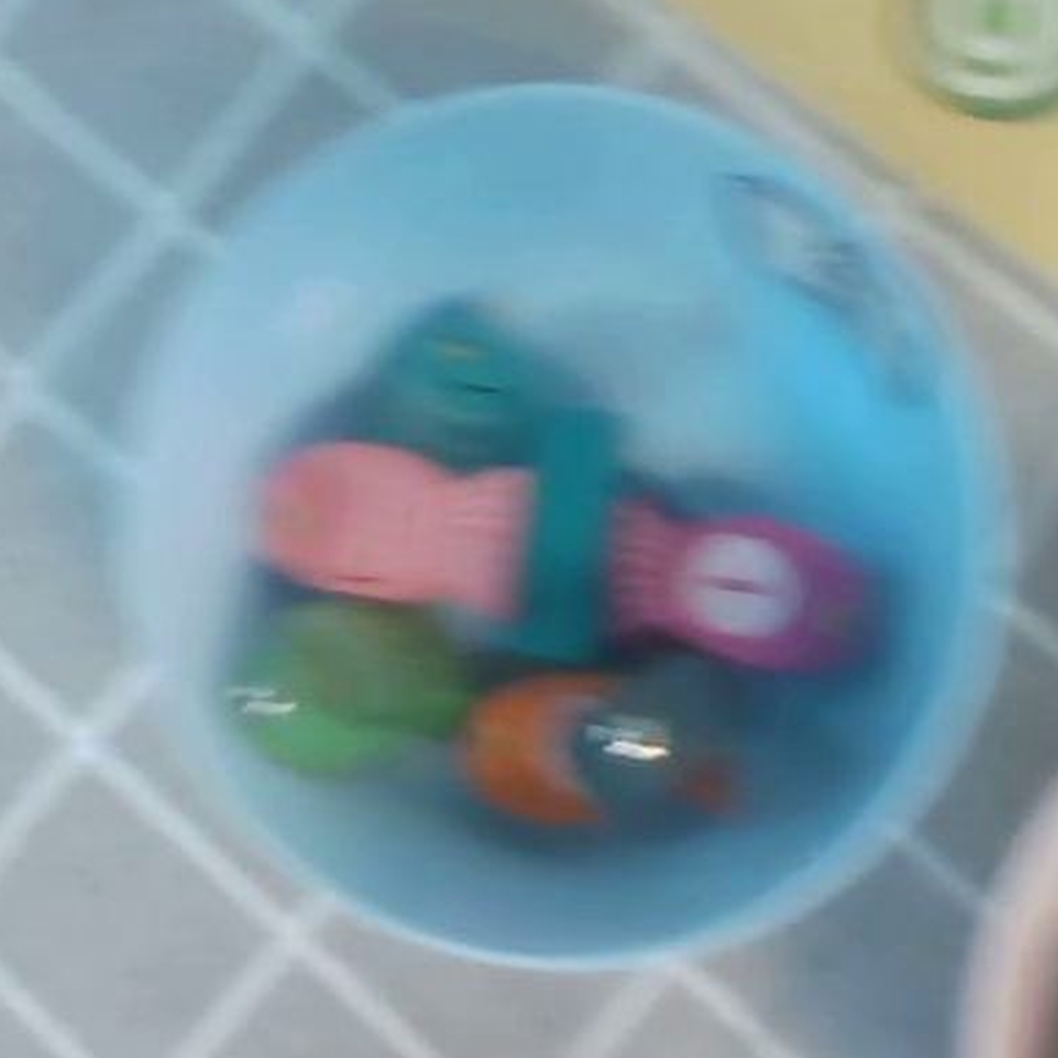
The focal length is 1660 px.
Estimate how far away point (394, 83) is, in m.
0.28
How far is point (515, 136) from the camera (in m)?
0.24
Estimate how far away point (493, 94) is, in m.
0.23
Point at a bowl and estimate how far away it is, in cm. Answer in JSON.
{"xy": [710, 292], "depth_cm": 26.2}
